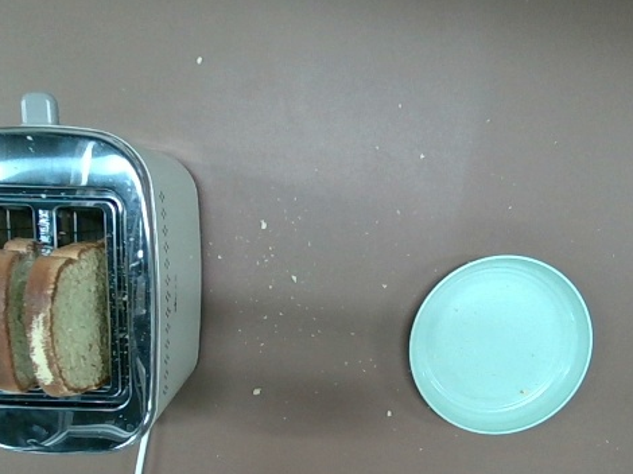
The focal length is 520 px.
> Should the top bread slice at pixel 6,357 be slid right or left to be centred horizontally, assuming the camera doesn't move?
right
> In the picture, is the plate at pixel 503,333 further left or further right than the top bread slice?
right
> To place the toaster at the plate at pixel 503,333, would a person move it down or up in the picture?
down
> The plate at pixel 503,333 is where the toaster has to end up. Which way does it move, left or right?
right
> Is a gripper opening of 4 inches wide enough to fit around the plate at pixel 503,333?
no
